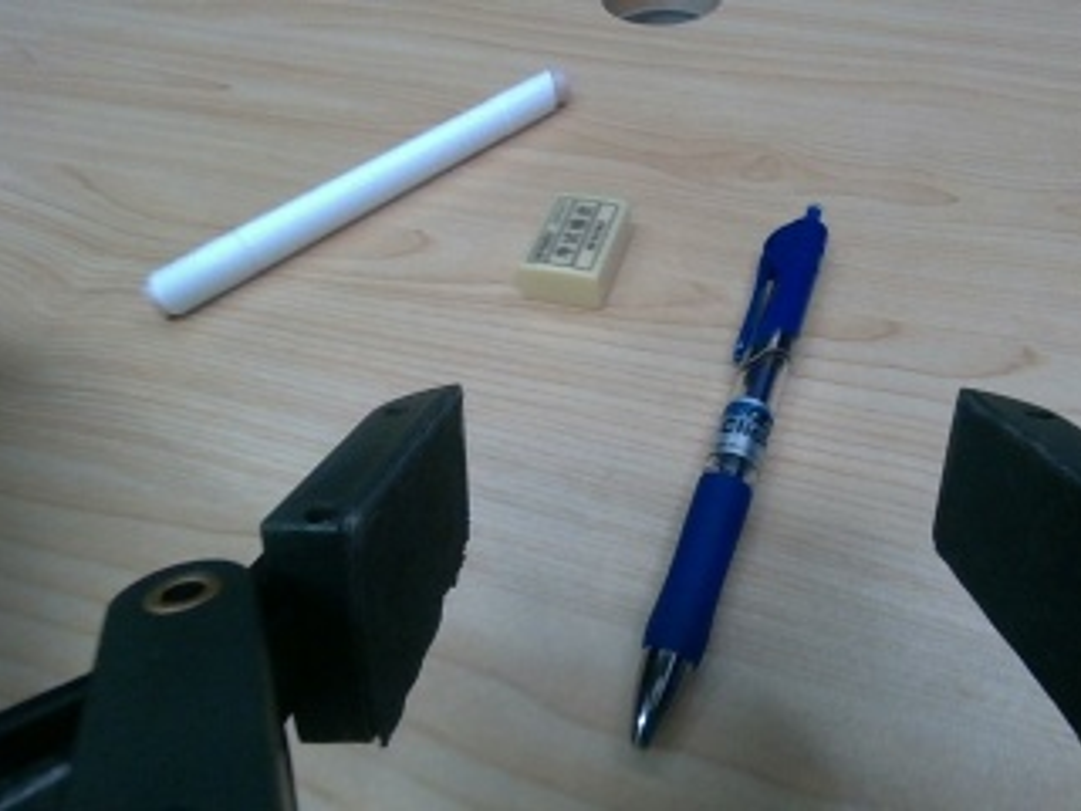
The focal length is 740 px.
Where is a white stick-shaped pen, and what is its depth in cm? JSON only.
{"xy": [356, 190], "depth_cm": 21.7}
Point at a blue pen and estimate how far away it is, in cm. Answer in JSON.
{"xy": [744, 457], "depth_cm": 15.4}
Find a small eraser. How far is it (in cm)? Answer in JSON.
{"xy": [575, 251], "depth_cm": 19.2}
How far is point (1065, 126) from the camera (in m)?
0.238
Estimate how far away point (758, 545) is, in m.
0.154
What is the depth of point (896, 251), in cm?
20.6
